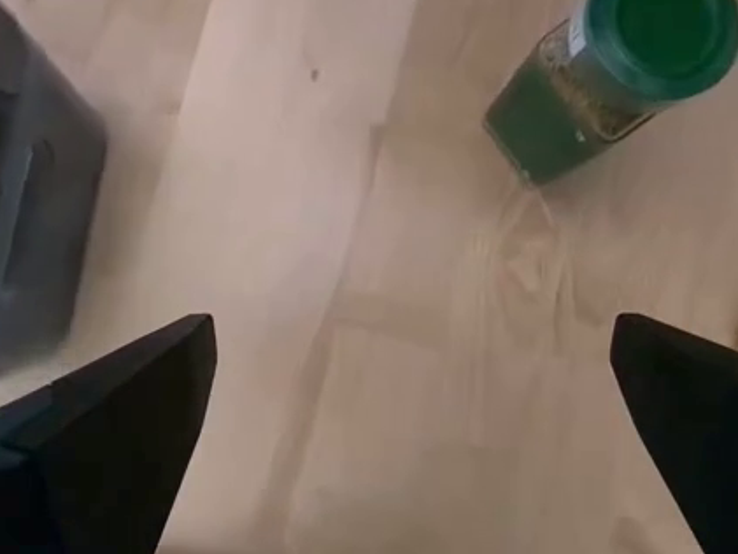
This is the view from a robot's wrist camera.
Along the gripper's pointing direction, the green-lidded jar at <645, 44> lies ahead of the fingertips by 70 mm.
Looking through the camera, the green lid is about 156 mm away.
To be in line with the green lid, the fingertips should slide 73 mm right.
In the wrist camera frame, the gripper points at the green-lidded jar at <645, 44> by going up.
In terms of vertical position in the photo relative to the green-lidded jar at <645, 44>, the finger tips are further down.
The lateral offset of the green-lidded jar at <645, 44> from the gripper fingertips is 69 mm right.
